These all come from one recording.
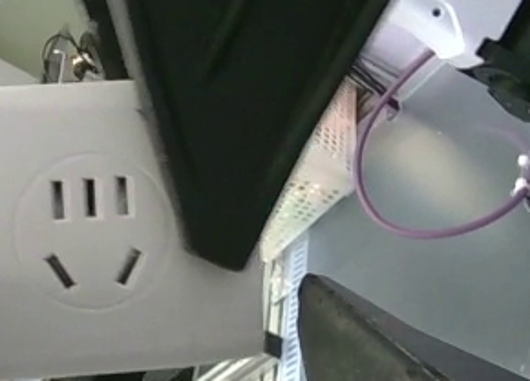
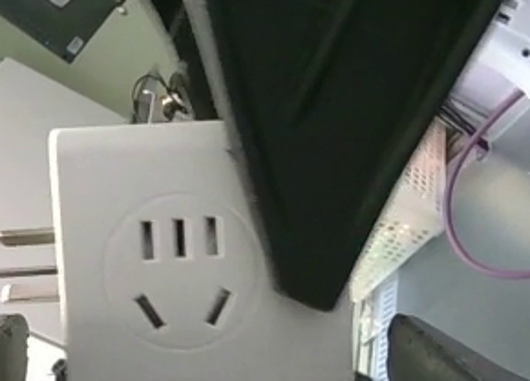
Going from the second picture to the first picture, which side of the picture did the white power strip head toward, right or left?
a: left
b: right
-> a: left
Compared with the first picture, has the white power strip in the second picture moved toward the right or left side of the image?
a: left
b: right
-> b: right
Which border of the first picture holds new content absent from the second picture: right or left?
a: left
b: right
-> b: right
